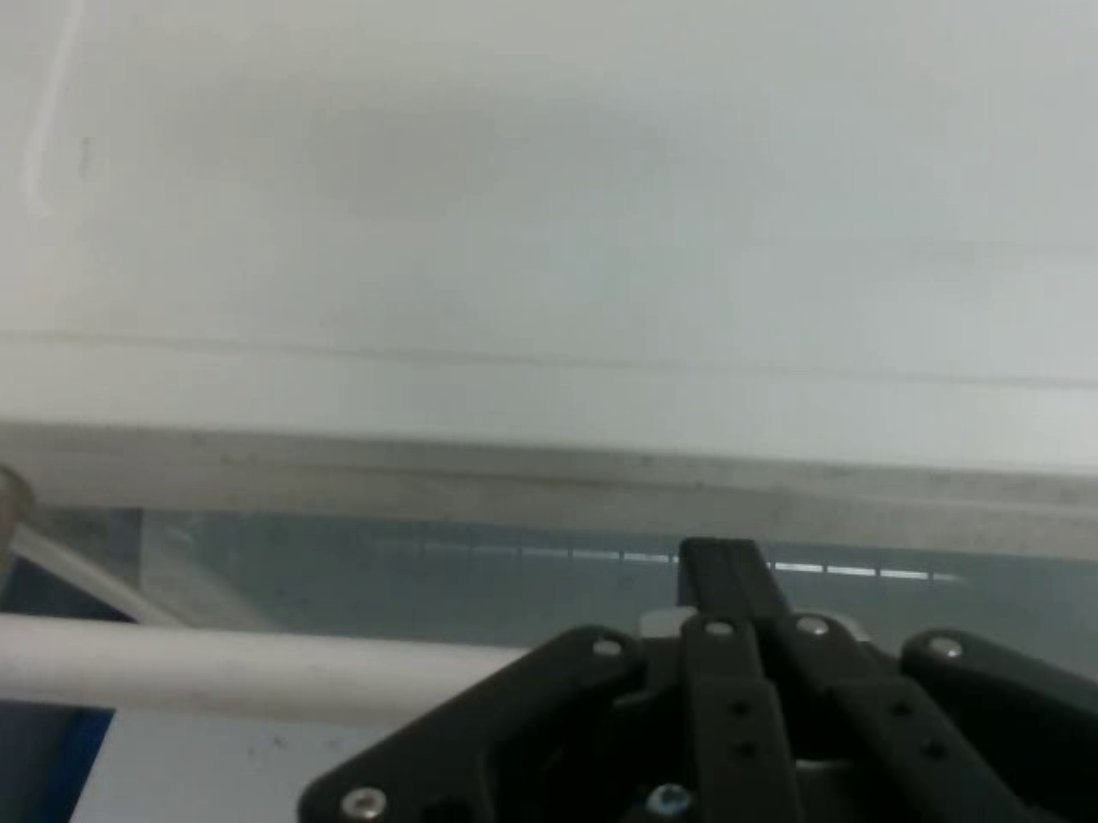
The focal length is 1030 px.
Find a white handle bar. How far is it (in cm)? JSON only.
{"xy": [258, 666], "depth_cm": 21.9}
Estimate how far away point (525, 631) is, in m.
0.493
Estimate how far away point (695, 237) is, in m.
0.242
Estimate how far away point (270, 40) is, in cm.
27.1
